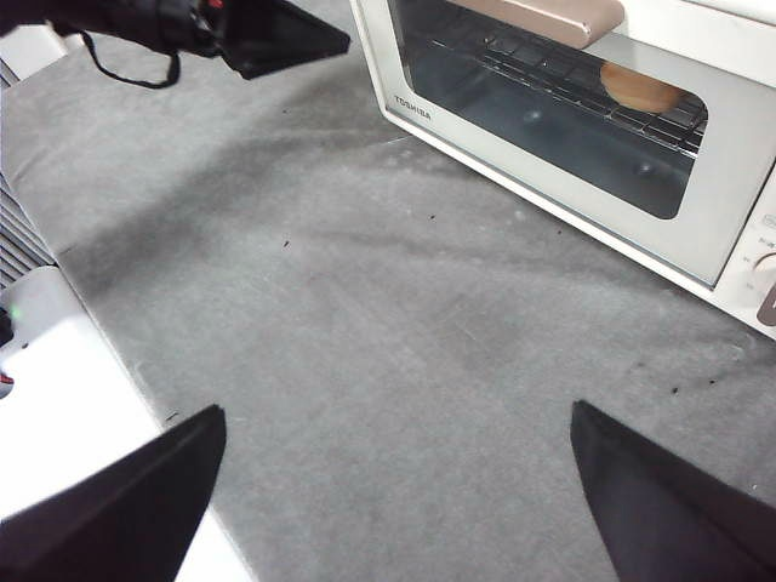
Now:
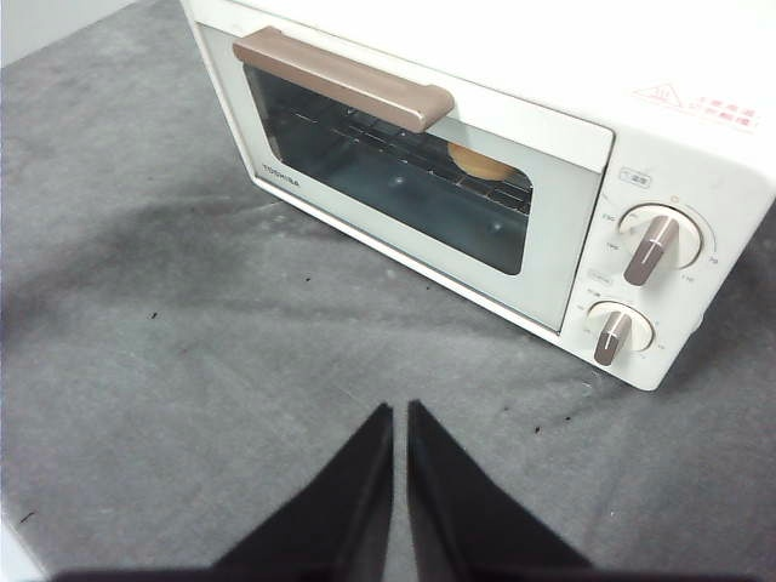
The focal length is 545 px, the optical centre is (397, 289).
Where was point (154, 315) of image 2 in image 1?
[286, 244]
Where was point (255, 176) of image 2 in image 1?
[385, 109]
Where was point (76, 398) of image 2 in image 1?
[216, 314]
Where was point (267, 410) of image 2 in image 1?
[388, 342]
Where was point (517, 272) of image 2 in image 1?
[672, 216]
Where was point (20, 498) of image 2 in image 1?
[166, 399]
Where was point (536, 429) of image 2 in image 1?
[674, 390]
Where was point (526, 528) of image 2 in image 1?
on the gripper
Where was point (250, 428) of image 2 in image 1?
[371, 358]
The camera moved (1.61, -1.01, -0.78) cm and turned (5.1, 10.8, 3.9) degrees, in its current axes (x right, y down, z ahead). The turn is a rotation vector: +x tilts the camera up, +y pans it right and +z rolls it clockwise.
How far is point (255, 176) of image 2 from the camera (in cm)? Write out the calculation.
Match in image 1: (385, 109)
Lens distortion: small
Without the rotation = (385, 109) rotated by (-5.1, -10.8, -3.9) degrees = (271, 163)
Shift in x = 271 - 255 = 16 px
Pixels from centre = 271 - 397 = -126 px
Depth = (focal length * move right - pixels from centre * move ahead) / shift = (545 * 1.61 - (-126) * (-0.78)) / 16 = (877.45 - 98.28) / 16 = 779.17 / 16 = 48.7 cm
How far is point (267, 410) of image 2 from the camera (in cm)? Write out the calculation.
Match in image 1: (388, 342)
Lens distortion: small
Without the rotation = (388, 342) rotated by (-5.1, -10.8, -3.9) degrees = (288, 397)
Shift in x = 288 - 267 = 21 px
Pixels from centre = 288 - 397 = -109 px
Depth = (focal length * move right - pixels from centre * move ahead) / shift = (545 * 1.61 - (-109) * (-0.78)) / 21 = (877.45 - 85.02) / 21 = 792.43 / 21 = 37.7 cm
